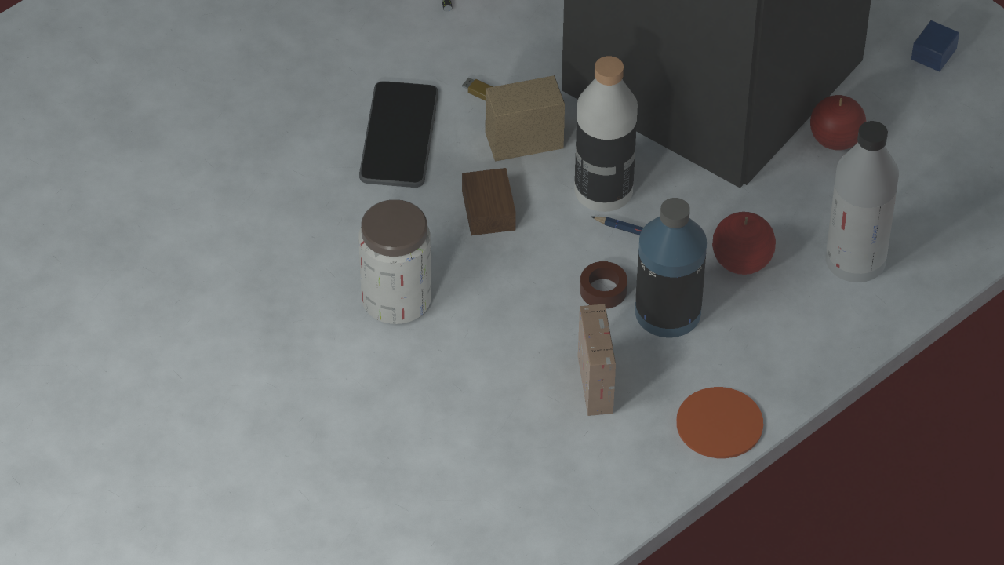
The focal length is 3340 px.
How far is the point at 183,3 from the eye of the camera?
12.539 ft

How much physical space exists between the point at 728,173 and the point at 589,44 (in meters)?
0.21

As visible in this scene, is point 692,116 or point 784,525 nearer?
point 692,116

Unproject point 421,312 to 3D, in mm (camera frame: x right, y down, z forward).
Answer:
(-85, 32, 3522)

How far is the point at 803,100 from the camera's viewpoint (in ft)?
12.05

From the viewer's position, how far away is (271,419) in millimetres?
3444

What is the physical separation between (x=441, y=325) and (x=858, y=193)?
45.9 centimetres

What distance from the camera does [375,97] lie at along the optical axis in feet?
12.20

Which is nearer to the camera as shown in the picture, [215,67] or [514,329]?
[514,329]

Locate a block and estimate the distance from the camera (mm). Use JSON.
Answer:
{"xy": [935, 45], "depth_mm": 3746}

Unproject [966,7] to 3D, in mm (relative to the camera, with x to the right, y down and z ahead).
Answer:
(532, -315, 3825)

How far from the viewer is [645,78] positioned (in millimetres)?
3627

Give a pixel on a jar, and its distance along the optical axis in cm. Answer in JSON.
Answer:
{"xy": [394, 261], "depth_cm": 344.0}

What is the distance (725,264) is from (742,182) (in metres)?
0.14

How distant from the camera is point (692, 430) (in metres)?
3.43

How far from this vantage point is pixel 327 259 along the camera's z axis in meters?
3.58

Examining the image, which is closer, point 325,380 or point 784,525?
point 325,380

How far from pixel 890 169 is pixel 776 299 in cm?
19.7

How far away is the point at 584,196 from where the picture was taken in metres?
3.62
